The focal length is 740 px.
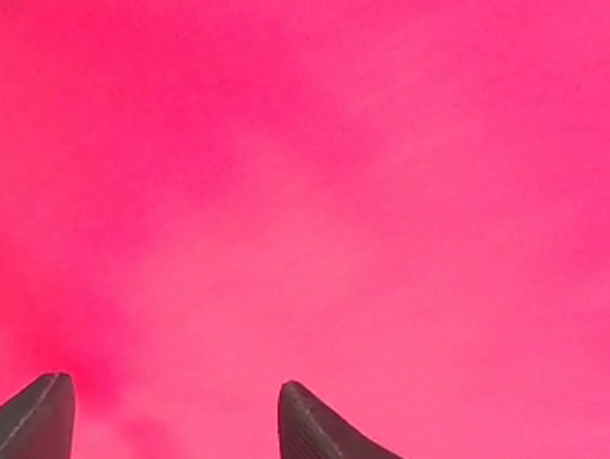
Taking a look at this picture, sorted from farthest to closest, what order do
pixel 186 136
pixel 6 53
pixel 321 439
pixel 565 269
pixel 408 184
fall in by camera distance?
pixel 565 269 > pixel 408 184 > pixel 186 136 > pixel 6 53 > pixel 321 439

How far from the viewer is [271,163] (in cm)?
20.8

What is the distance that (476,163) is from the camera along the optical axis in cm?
22.4

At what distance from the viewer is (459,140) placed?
220 millimetres

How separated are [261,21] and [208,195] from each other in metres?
0.047

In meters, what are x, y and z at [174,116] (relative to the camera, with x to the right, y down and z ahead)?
(-0.034, -0.030, 0.195)

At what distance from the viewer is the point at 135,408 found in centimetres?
22.5

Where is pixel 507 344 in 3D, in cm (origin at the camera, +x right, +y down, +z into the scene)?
(6.4, 3.8, 25.1)

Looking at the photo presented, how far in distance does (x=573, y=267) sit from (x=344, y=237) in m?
0.075

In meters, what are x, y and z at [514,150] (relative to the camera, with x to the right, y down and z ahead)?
(0.058, -0.022, 0.225)

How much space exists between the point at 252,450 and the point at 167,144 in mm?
108

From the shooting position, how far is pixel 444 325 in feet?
0.795

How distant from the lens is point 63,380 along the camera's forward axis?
0.462 feet

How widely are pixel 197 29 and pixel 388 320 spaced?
0.105 m

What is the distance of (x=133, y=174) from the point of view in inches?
7.80

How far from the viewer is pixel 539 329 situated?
0.252m

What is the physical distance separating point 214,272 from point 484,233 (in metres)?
0.081

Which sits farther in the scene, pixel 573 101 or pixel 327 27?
pixel 573 101

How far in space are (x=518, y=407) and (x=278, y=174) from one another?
0.399 ft

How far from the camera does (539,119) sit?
0.223 meters

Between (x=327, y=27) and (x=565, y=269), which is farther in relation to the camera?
(x=565, y=269)

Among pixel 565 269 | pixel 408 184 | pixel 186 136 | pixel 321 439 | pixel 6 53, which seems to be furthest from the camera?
pixel 565 269
